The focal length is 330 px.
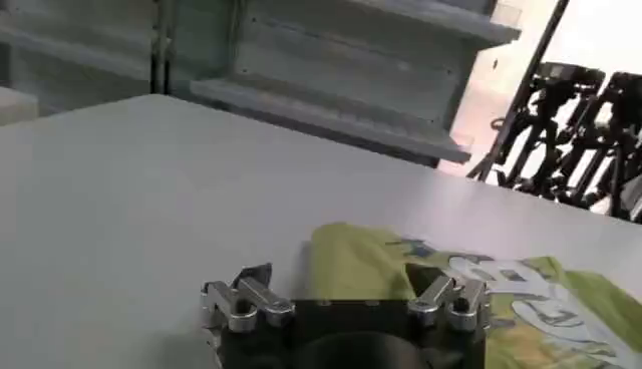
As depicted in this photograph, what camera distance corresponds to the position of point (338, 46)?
4.149 ft

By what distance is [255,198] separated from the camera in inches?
12.77

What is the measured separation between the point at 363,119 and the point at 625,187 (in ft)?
4.092

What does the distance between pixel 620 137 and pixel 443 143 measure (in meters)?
0.633

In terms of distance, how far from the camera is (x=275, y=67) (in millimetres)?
1313

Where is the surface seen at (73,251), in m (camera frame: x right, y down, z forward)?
(-0.156, 0.039, 0.206)

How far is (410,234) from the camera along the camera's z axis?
334mm

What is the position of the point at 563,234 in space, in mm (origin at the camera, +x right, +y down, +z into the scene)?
(322, 61, 437)

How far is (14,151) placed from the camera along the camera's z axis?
0.292 metres

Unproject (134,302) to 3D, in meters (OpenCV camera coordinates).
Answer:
(-0.105, 0.064, 0.184)

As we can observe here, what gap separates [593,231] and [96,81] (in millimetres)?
1669

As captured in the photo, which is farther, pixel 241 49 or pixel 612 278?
pixel 241 49

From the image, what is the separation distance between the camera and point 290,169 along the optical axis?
1.348 ft

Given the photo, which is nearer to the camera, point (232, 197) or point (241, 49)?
point (232, 197)

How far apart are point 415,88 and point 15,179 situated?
4.156ft

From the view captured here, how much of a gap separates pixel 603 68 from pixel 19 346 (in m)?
1.946

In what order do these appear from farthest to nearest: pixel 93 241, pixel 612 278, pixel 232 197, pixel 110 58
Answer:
pixel 110 58
pixel 612 278
pixel 232 197
pixel 93 241

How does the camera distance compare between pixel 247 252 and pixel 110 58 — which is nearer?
pixel 247 252

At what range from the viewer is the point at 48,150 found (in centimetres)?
30.8

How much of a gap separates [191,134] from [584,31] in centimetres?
166.8

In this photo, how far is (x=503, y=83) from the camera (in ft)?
4.257

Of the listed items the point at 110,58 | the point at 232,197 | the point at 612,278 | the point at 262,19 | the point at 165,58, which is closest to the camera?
the point at 232,197

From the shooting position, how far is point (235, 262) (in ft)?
0.770
